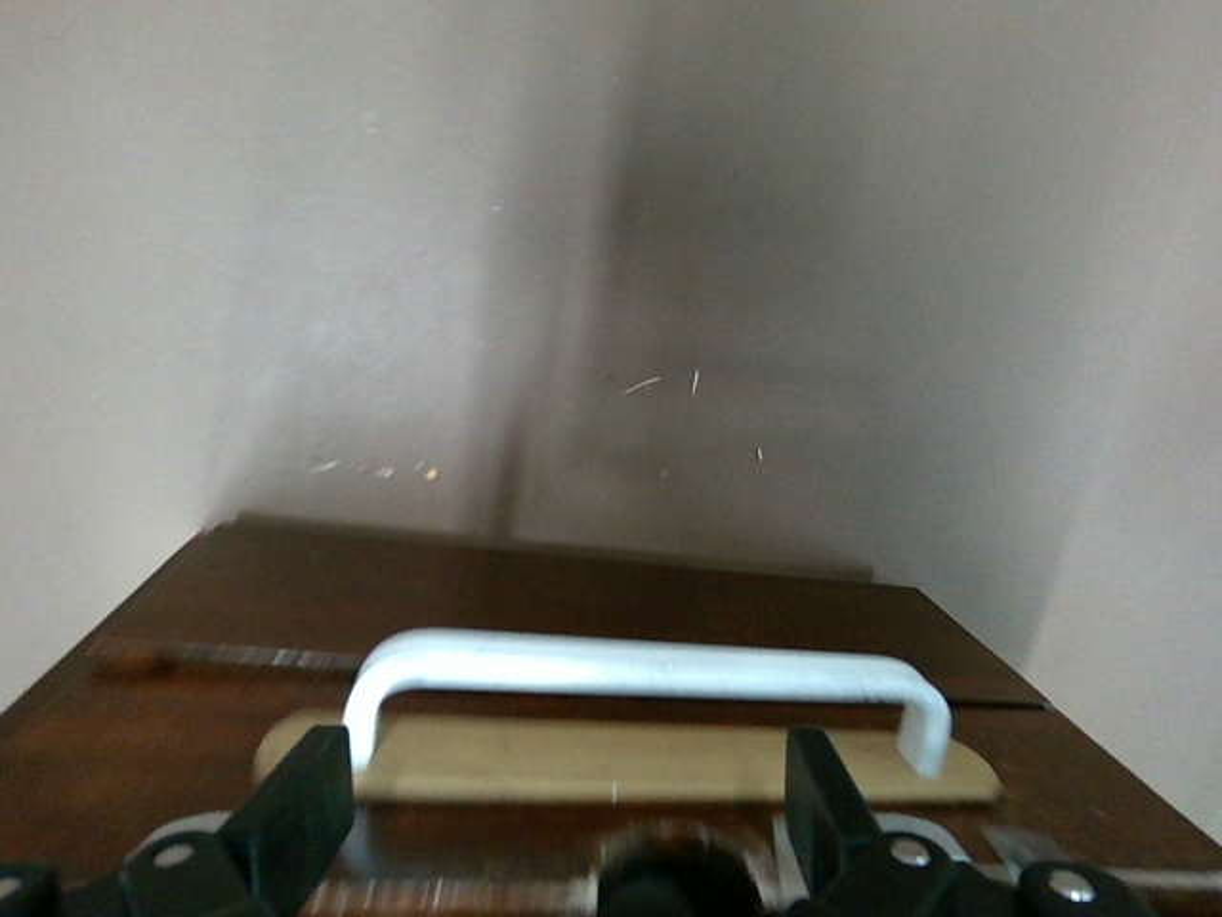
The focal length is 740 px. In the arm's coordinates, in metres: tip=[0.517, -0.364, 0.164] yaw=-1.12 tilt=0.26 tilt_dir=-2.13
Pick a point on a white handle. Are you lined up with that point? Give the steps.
White handle: pixel (650, 669)
Where the gripper would land: (559, 663)
Error right in the image: about 0.025 m
Error up in the image: about -0.005 m
Image right, in the arm's axes = (cos(yaw), sin(yaw)) = (cos(-1.12), sin(-1.12)) = (0.436, -0.900)
Image up, in the arm's axes = (-sin(yaw), cos(yaw)) = (0.900, 0.436)
Move = error right * image right + error up * image up = 0.025 * (0.436, -0.900) + (-0.005) * (0.900, 0.436) = (0.006, -0.025) m
New position = tip + move = (0.517, -0.364) + (0.006, -0.025) = (0.523, -0.389) m
Distance to move = sqrt(0.006^2 + (-0.025)^2) = 0.026 m
Lined up (within 0.02 m)? 0.026 >= 0.02, so no
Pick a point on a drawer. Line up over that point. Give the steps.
Drawer: pixel (564, 767)
Where the gripper would land: (559, 663)
Error right in the image: about 0.000 m
Error up in the image: about -0.025 m
Image right, in the arm's axes = (cos(yaw), sin(yaw)) = (cos(-1.12), sin(-1.12)) = (0.436, -0.900)
Image up, in the arm's axes = (-sin(yaw), cos(yaw)) = (0.900, 0.436)
Move = error right * image right + error up * image up = 0.000 * (0.436, -0.900) + (-0.025) * (0.900, 0.436) = (-0.023, -0.011) m
New position = tip + move = (0.517, -0.364) + (-0.023, -0.011) = (0.494, -0.375) m
Distance to move = sqrt((-0.023)^2 + (-0.011)^2) = 0.025 m
Already lined up (within 0.02 m)? 0.025 >= 0.02, so no
